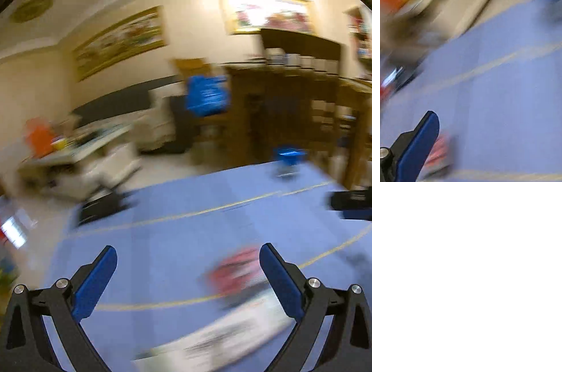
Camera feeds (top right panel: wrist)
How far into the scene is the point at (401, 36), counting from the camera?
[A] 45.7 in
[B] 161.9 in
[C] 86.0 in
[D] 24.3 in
[C]
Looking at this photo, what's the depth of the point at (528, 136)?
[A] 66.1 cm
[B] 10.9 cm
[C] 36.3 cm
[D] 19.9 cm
[D]
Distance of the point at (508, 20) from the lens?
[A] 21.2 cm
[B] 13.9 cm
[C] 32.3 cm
[C]
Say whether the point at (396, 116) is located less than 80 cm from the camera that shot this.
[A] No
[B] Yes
[B]
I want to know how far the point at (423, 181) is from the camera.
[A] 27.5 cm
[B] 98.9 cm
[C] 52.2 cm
[A]
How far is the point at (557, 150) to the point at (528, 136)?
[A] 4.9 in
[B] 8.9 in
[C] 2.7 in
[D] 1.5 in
[D]
